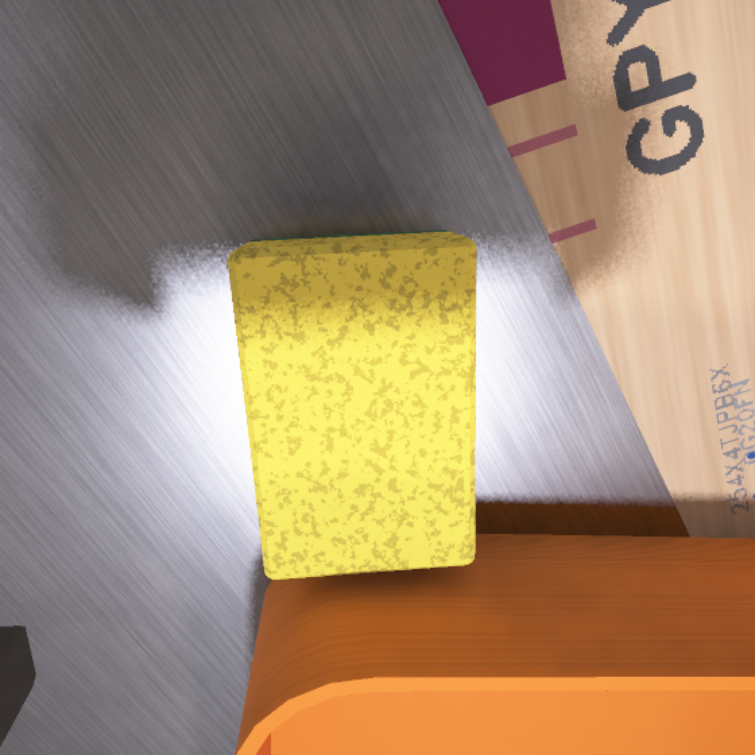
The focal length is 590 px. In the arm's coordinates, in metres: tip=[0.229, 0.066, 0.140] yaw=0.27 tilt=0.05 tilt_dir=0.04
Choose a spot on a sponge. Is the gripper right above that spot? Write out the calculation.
Sponge: at (359, 399)
Where the gripper would land: (369, 432)
Error right in the image ≈ -0.002 m
Error up in the image ≈ 0.010 m
Image right, in the arm's axes = (cos(yaw), sin(yaw)) = (cos(0.27), sin(0.27)) = (0.964, 0.267)
Image up, in the arm's axes = (-sin(yaw), cos(yaw)) = (-0.267, 0.964)
Move = error right * image right + error up * image up = -0.002 * (0.964, 0.267) + 0.010 * (-0.267, 0.964) = (-0.005, 0.009) m
Goal = tip + move = (0.229, 0.066) + (-0.005, 0.009) = (0.224, 0.075) m
Distance to move = sqrt((-0.005)^2 + 0.009^2) = 0.010 m
Lined up (within 0.02 m)? 0.010 < 0.02, so yes
